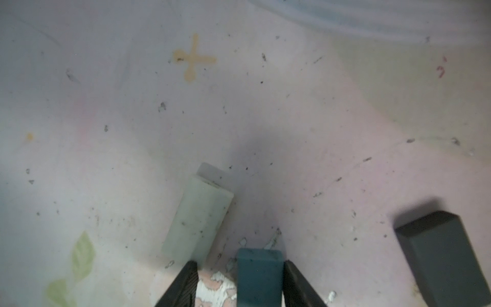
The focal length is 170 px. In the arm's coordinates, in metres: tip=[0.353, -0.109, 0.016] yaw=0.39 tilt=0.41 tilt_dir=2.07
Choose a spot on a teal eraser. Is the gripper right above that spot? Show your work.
Teal eraser: pixel (259, 278)
Spot straight below the gripper: (241, 258)
Error right in the image ≈ 0.009 m
Error up in the image ≈ -0.006 m
Image right, in the arm's axes = (cos(yaw), sin(yaw)) = (cos(0.39), sin(0.39)) = (0.925, 0.380)
Image up, in the arm's axes = (-sin(yaw), cos(yaw)) = (-0.380, 0.925)
Move = error right * image right + error up * image up = 0.009 * (0.925, 0.380) + (-0.006) * (-0.380, 0.925) = (0.011, -0.002) m
Target = tip + move = (0.353, -0.109) + (0.011, -0.002) = (0.364, -0.111) m
Length of the move = sqrt(0.011^2 + (-0.002)^2) = 0.011 m
Lined up (within 0.02 m)? 0.011 < 0.02, so yes
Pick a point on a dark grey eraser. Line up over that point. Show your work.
Dark grey eraser: pixel (433, 240)
Spot straight below the gripper: (241, 258)
Error right in the image ≈ 0.093 m
Error up in the image ≈ 0.015 m
Image right, in the arm's axes = (cos(yaw), sin(yaw)) = (cos(0.39), sin(0.39)) = (0.925, 0.380)
Image up, in the arm's axes = (-sin(yaw), cos(yaw)) = (-0.380, 0.925)
Move = error right * image right + error up * image up = 0.093 * (0.925, 0.380) + 0.015 * (-0.380, 0.925) = (0.080, 0.049) m
Target = tip + move = (0.353, -0.109) + (0.080, 0.049) = (0.433, -0.060) m
Length of the move = sqrt(0.080^2 + 0.049^2) = 0.094 m
Already lined up (within 0.02 m)? 0.094 >= 0.02, so no
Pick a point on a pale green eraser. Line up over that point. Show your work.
Pale green eraser: pixel (207, 199)
Spot straight below the gripper: (241, 258)
Error right in the image ≈ -0.018 m
Error up in the image ≈ 0.031 m
Image right, in the arm's axes = (cos(yaw), sin(yaw)) = (cos(0.39), sin(0.39)) = (0.925, 0.380)
Image up, in the arm's axes = (-sin(yaw), cos(yaw)) = (-0.380, 0.925)
Move = error right * image right + error up * image up = -0.018 * (0.925, 0.380) + 0.031 * (-0.380, 0.925) = (-0.028, 0.022) m
Target = tip + move = (0.353, -0.109) + (-0.028, 0.022) = (0.325, -0.087) m
Length of the move = sqrt((-0.028)^2 + 0.022^2) = 0.036 m
Already lined up (within 0.02 m)? 0.036 >= 0.02, so no
